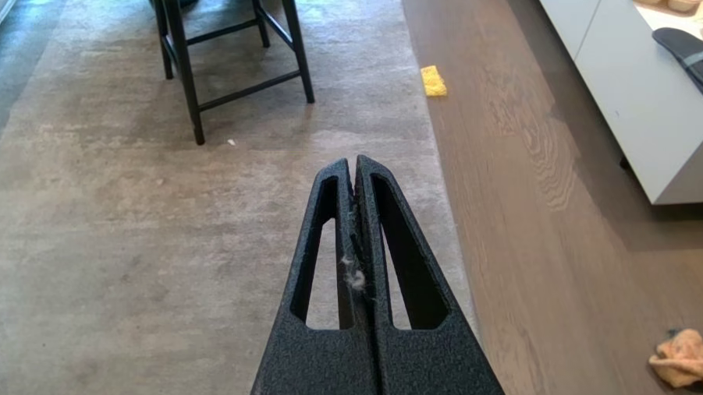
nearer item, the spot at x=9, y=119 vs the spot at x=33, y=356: The spot at x=33, y=356.
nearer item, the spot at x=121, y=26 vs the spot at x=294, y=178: The spot at x=294, y=178.
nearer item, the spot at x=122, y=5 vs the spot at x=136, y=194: The spot at x=136, y=194.
